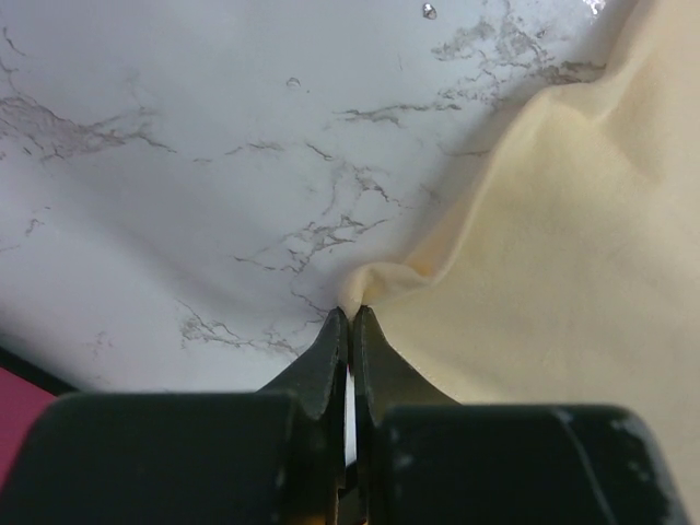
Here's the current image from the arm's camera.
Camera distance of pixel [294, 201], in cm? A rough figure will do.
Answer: 13
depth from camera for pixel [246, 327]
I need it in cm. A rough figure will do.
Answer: 16
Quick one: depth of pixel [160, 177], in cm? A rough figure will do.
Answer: 13
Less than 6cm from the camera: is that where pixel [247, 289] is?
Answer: No
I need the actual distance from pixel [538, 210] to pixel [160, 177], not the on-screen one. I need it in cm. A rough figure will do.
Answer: 12
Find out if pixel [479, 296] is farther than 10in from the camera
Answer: No
